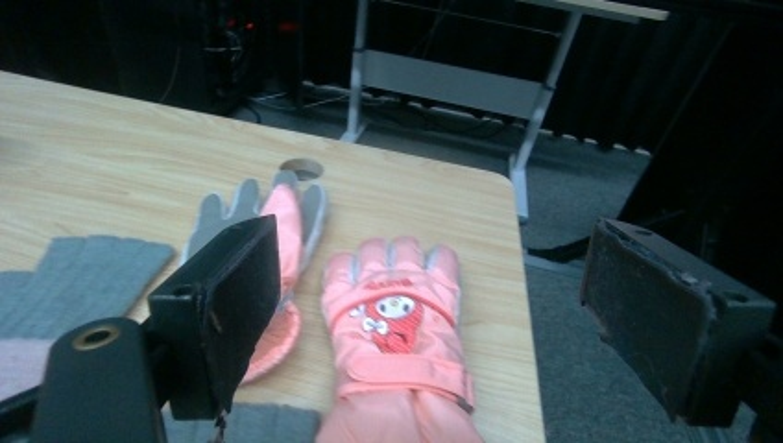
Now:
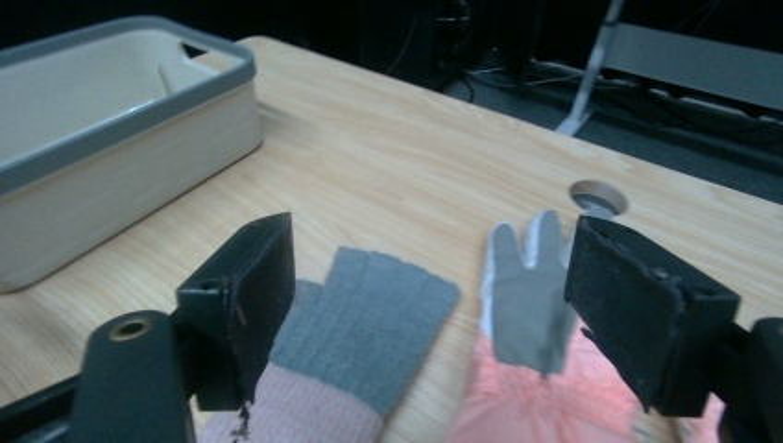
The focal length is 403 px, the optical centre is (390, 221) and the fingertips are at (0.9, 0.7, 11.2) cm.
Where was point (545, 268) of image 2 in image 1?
[238, 217]
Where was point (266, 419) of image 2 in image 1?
out of view
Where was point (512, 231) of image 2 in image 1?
[219, 198]
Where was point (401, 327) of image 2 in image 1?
[113, 284]
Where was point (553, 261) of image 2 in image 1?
[245, 211]
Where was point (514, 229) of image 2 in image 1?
[220, 197]
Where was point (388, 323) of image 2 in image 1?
[100, 284]
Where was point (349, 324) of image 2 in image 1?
[58, 292]
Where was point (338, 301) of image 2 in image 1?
[48, 279]
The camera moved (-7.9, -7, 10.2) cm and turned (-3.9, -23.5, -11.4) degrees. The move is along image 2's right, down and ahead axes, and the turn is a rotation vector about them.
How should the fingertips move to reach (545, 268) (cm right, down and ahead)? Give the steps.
In image 1: (238, 217)
Lens distortion: small
Corrected for the turn = (238, 217) rotated by (3.9, 23.5, 11.4) degrees = (415, 178)
Parallax in x = 415 - 545 = -130 px
Pixels from centre = 415 - 390 = 25 px
Depth = (focal length * move right - pixels from centre * move ahead) / parallax = (403 * (-7.9) - 25 * 10.2) / (-130) = (-3183.7 - 255) / (-130) = -3438.7 / (-130) = 26.5 cm
Right of the camera = (x - centre x) * depth / focal length = (545 - 390) * 26.5 / 403 = 10.2 cm
Down from the camera = (y - centre y) * depth / focal length = (268 - 221) * 26.5 / 403 = 3.1 cm
From the fingertips = (right, down, depth) - fingertips = (10.2, 3.1, 26.5) - (0.9, 0.7, 11.2) = (9.3, 2.4, 15.3) cm
Between the fingers? no
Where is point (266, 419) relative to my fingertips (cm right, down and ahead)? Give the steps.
In image 1: out of view, so can't triangulate
Depth: about 20.4 cm
Right of the camera: about -6.3 cm
Down from the camera: about 10.2 cm
From the fingertips = (right, down, depth) - fingertips = (-6.3, 10.2, 20.4) - (0.9, 0.7, 11.2) = (-7.2, 9.5, 9.2) cm
Between the fingers? no
